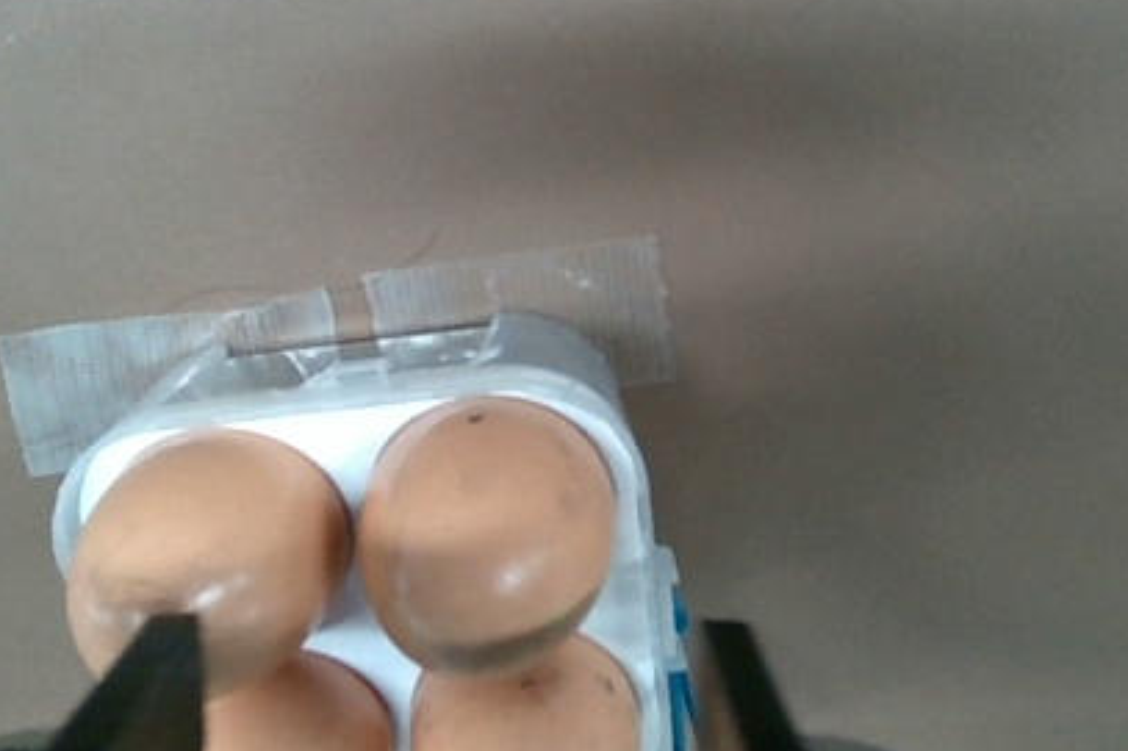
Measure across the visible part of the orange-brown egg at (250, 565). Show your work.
Real span ≈ 4.3 cm
Edge pixels: (81, 537), (343, 581)
Apparent span = sqrt((343 - 81)^2 + (581 - 537)^2) = 266 px
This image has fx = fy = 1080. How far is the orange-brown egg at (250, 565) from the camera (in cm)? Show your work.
Depth = focal length * real span / apparent span = 1080 * 4.3 / 266 = 17.5 cm
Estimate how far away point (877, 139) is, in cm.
19.8
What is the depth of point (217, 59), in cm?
19.3
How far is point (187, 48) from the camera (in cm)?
19.3
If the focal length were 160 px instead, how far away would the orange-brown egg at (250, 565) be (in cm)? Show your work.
Depth = focal length * real span / apparent span = 160 * 4.3 / 266 = 2.6 cm
